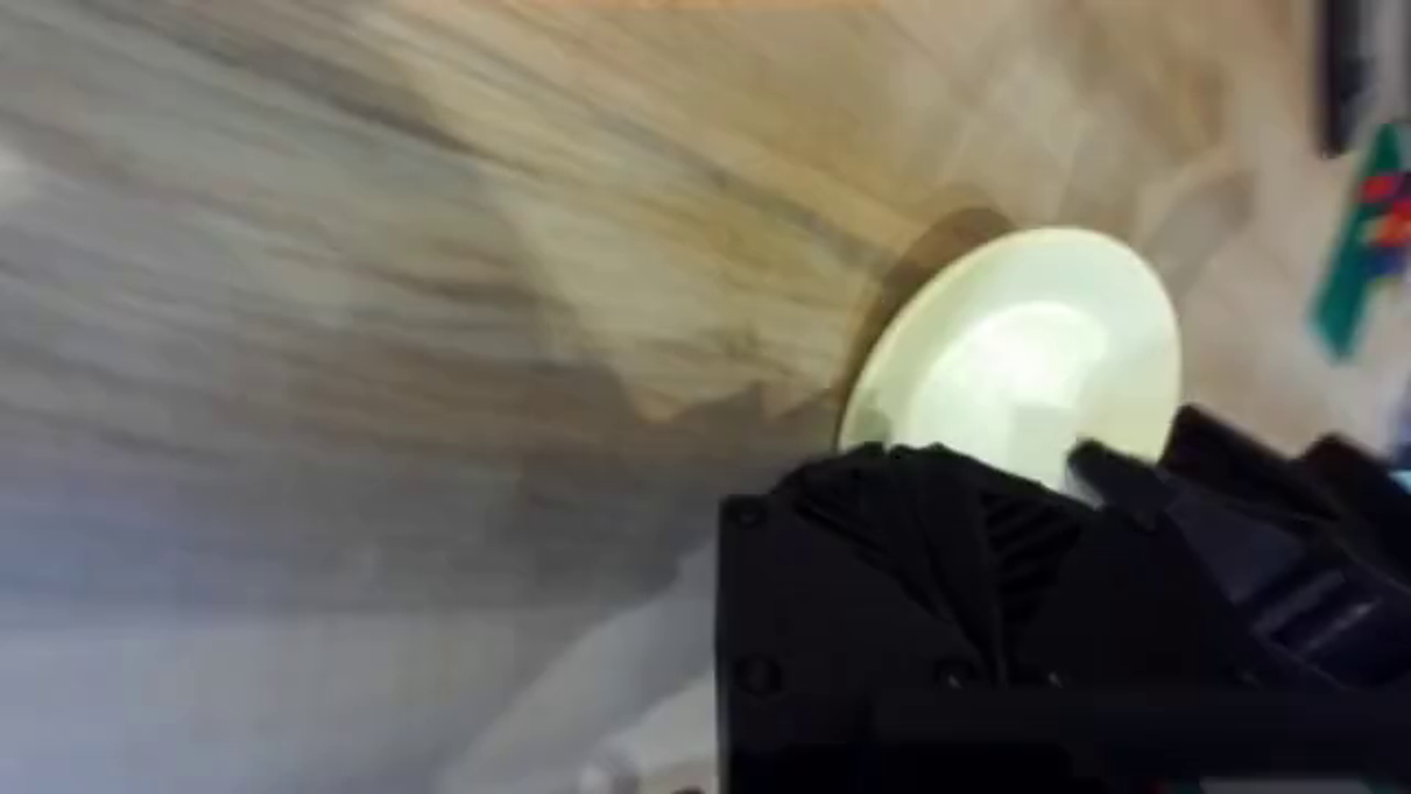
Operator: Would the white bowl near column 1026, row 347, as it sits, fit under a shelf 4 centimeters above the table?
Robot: No.
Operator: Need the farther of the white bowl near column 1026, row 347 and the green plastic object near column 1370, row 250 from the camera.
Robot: The green plastic object.
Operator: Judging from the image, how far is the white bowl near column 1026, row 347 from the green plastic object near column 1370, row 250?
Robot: 56.1 centimeters.
